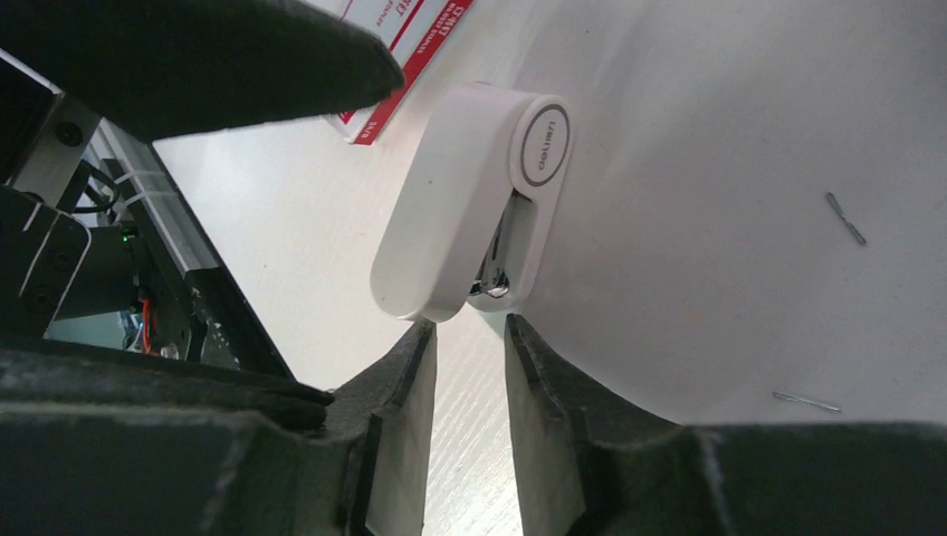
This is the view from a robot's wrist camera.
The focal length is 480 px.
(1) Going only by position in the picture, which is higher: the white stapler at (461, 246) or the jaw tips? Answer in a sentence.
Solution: In the picture, the white stapler at (461, 246) appears higher than the jaw tips.
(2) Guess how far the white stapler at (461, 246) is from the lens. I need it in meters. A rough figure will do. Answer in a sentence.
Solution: That's 0.11 m.
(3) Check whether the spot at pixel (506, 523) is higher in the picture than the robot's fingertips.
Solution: No.
